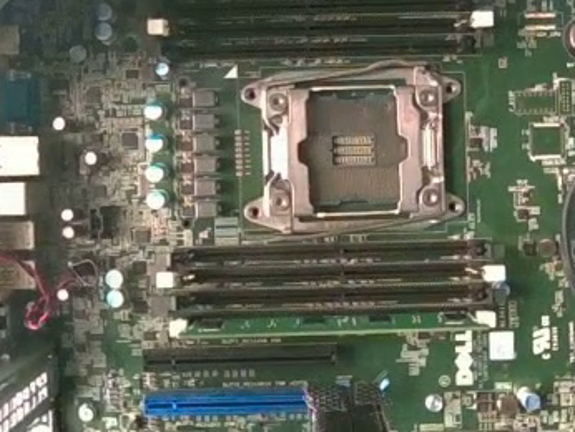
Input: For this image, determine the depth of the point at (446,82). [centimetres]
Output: 30.5 cm
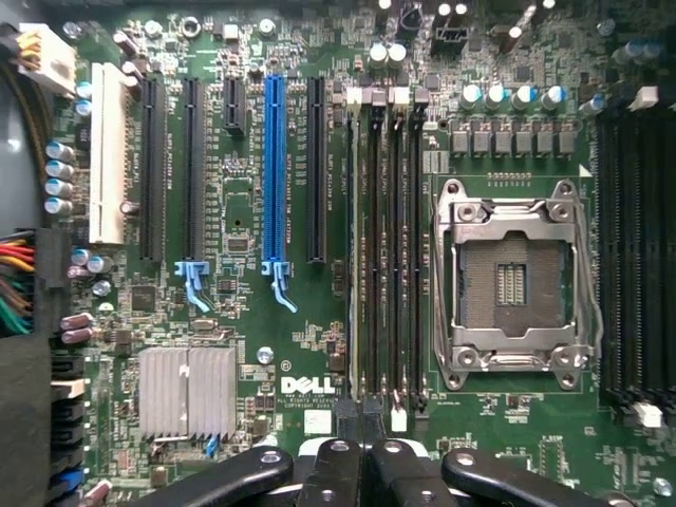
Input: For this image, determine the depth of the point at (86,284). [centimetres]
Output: 21.0 cm
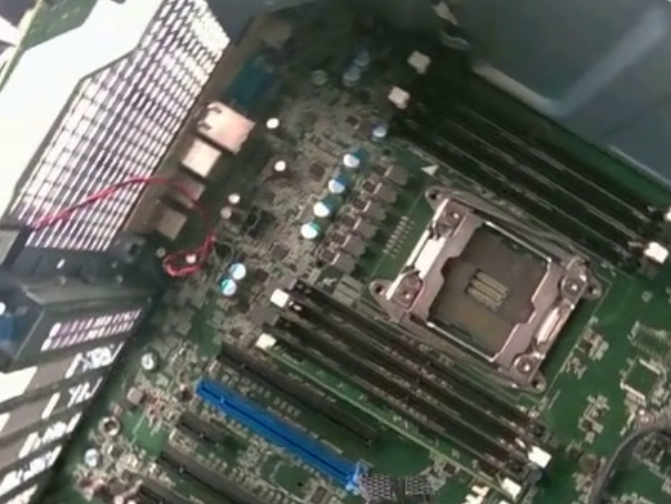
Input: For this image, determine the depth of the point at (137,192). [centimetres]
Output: 28.2 cm
